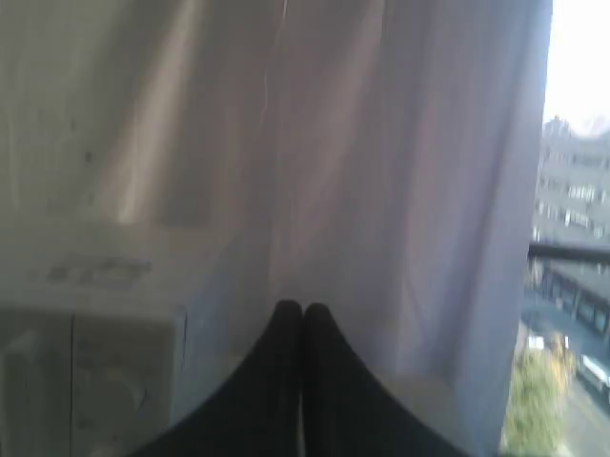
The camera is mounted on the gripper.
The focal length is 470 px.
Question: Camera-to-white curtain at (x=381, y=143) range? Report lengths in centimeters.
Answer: 73.0

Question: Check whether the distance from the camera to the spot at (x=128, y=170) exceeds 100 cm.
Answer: No

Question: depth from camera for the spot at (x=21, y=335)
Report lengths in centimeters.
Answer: 37.7

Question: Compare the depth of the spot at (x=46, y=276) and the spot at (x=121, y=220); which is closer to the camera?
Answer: spot at (x=46, y=276)

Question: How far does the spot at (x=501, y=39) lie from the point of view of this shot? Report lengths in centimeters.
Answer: 69.3

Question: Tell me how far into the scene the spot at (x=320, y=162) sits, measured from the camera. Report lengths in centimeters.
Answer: 74.5

